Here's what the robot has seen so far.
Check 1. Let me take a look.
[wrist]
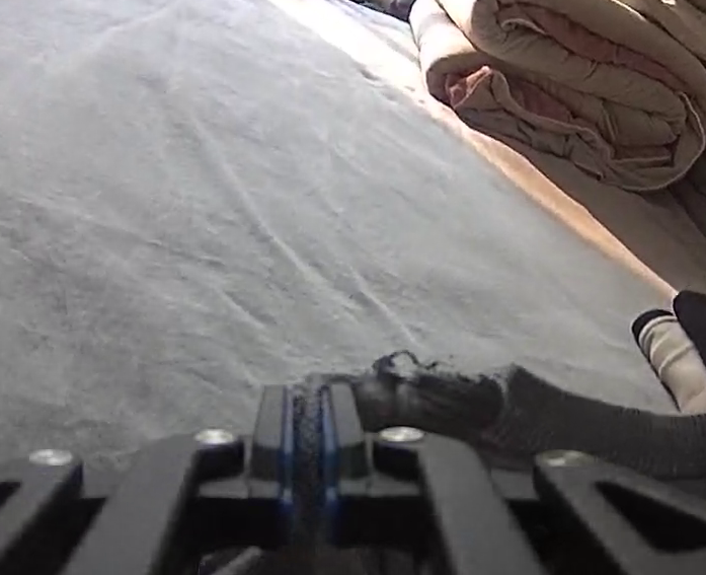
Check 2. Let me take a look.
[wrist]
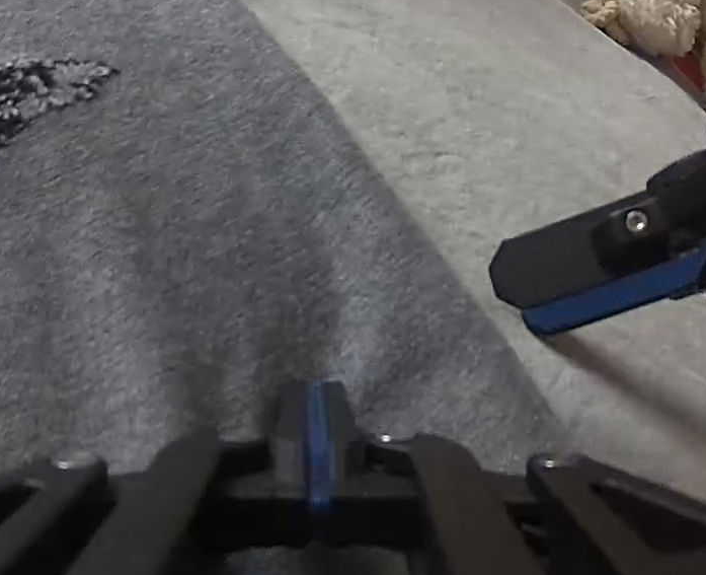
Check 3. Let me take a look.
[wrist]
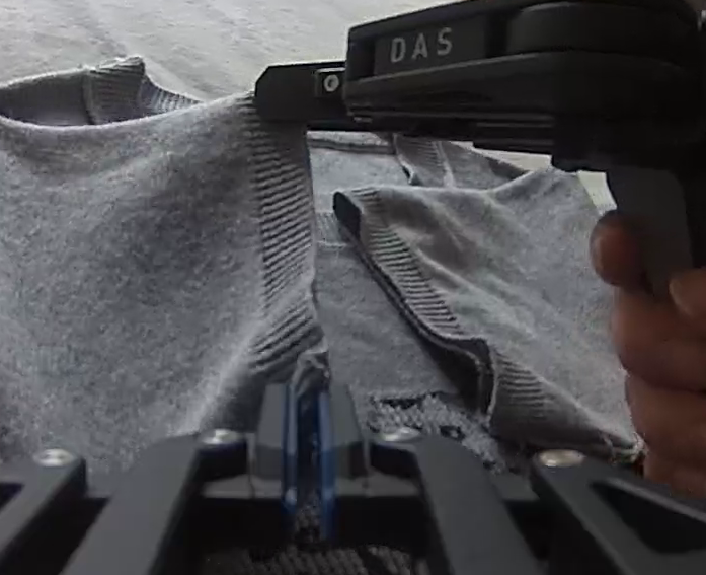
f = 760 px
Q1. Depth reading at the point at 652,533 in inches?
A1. 3.2

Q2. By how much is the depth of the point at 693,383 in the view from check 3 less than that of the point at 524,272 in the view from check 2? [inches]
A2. 1.3

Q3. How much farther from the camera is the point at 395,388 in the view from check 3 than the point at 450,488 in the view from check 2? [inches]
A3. 6.6

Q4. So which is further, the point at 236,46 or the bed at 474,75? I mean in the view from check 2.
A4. bed at 474,75

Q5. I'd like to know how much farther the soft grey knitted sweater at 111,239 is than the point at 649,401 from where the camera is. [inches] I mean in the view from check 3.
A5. 1.5

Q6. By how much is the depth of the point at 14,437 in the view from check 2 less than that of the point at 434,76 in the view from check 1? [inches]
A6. 41.0

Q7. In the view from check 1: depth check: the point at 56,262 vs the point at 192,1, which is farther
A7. point at 192,1

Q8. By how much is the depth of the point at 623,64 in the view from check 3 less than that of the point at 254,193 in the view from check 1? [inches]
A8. 19.6

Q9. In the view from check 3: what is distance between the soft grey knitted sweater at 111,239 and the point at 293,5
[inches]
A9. 14.3

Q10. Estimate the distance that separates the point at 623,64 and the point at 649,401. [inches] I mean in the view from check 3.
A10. 3.4

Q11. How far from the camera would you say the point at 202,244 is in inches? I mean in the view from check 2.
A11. 6.8

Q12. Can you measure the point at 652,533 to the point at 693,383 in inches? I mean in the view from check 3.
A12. 3.7

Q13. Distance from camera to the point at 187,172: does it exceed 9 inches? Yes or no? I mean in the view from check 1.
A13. Yes.

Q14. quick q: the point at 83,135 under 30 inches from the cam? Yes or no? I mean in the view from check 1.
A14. Yes.

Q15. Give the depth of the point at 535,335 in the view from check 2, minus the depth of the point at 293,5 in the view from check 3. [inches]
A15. -11.9

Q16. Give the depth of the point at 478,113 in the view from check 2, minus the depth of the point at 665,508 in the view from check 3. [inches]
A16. 8.0

